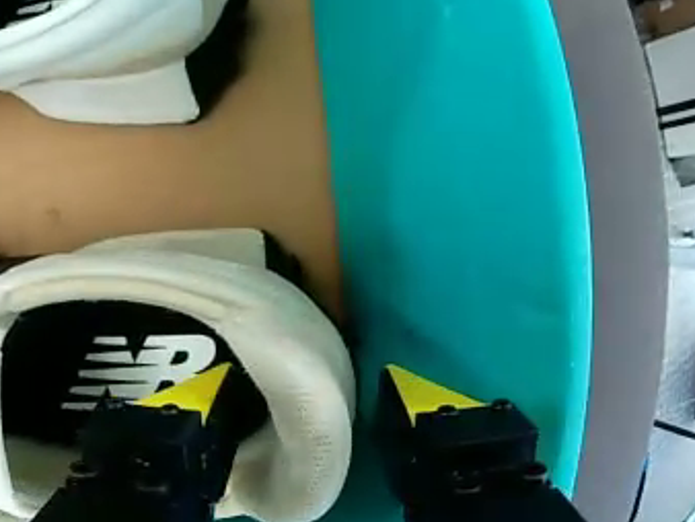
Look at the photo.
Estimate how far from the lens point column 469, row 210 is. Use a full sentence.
Measured from the camera, point column 469, row 210 is 10.9 cm away.
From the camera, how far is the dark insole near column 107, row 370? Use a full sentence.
The depth at the dark insole near column 107, row 370 is 13.6 cm.
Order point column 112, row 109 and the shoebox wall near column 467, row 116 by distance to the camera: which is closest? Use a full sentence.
Between point column 112, row 109 and the shoebox wall near column 467, row 116, the lens is nearest to the shoebox wall near column 467, row 116.
